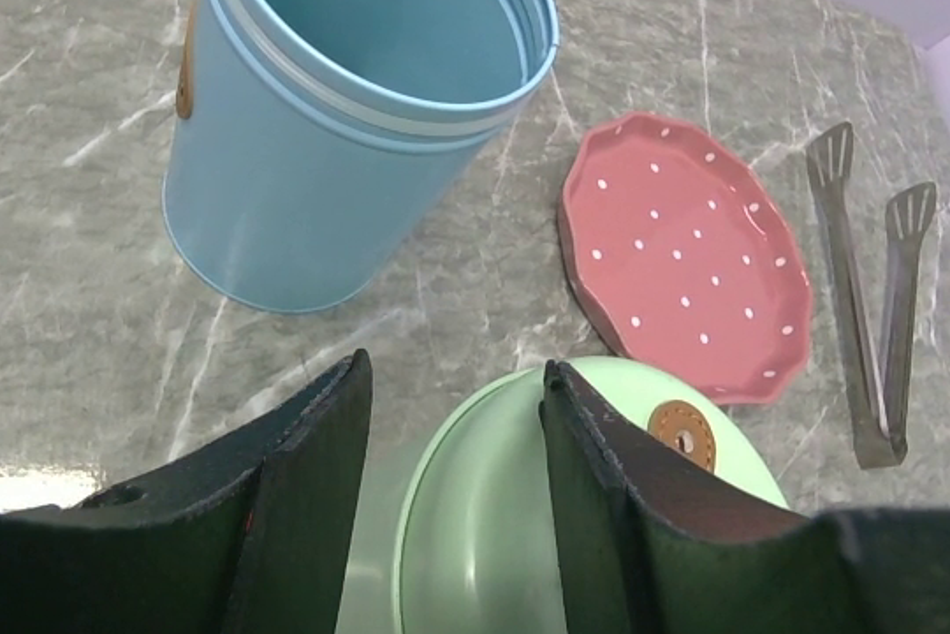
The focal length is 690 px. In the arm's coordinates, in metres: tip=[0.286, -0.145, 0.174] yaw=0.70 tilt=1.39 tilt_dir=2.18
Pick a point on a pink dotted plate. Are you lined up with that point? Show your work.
Pink dotted plate: at (683, 261)
Going straight down, the gripper lands at: (273, 499)
Gap right in the picture ≈ 0.224 m
Gap up in the picture ≈ 0.167 m
Picture right, in the arm's axes = (cos(yaw), sin(yaw)) = (cos(0.70), sin(0.70)) = (0.765, 0.644)
Picture up, in the arm's axes = (-sin(yaw), cos(yaw)) = (-0.644, 0.765)
Move = gap right × picture right + gap up × picture up = 0.224 × (0.765, 0.644) + 0.167 × (-0.644, 0.765) = (0.064, 0.272) m
New position = tip + move = (0.286, -0.145) + (0.064, 0.272) = (0.350, 0.127) m
Distance to move = √(0.064² + 0.272²) = 0.279 m
Lined up (within 0.02 m)? 0.279 ≥ 0.02, so no
